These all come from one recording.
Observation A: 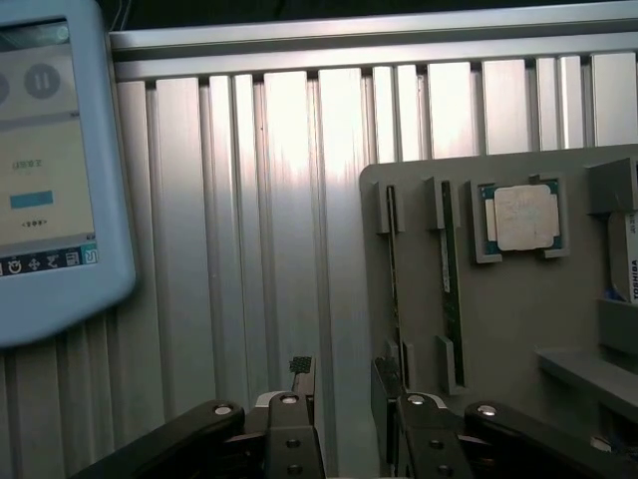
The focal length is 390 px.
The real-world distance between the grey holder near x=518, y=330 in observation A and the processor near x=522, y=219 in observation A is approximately 0.080 meters.
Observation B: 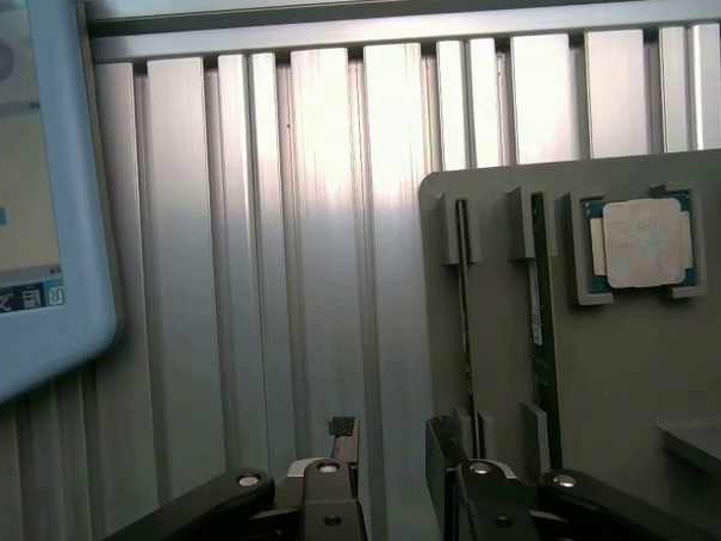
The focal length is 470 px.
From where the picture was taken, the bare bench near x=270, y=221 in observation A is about 0.289 meters away.
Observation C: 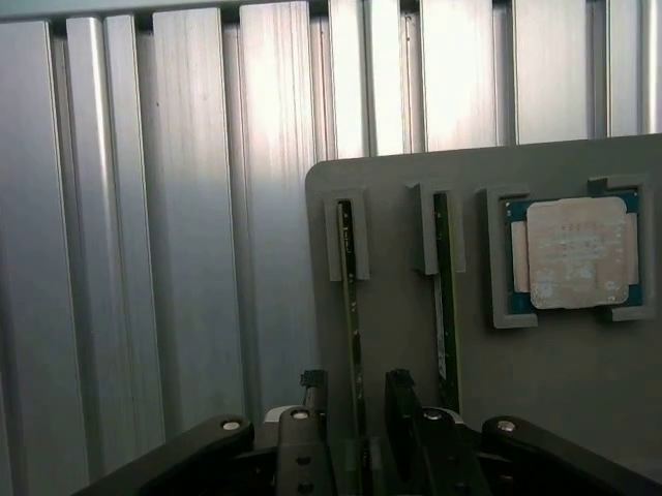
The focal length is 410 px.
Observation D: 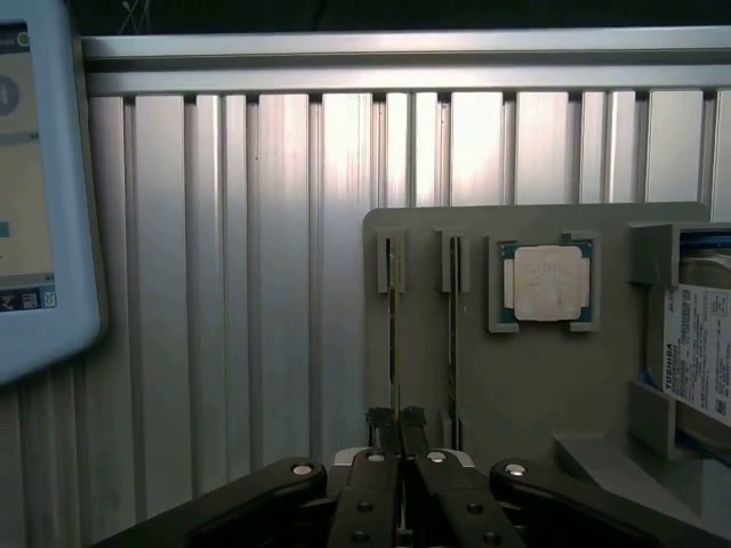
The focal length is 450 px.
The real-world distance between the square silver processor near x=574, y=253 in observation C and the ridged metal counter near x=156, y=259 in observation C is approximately 0.180 meters.
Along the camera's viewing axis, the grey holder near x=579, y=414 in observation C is 0.176 meters out.
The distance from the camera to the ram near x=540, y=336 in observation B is 0.231 meters.
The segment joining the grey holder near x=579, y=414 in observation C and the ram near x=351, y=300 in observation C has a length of 0.114 meters.
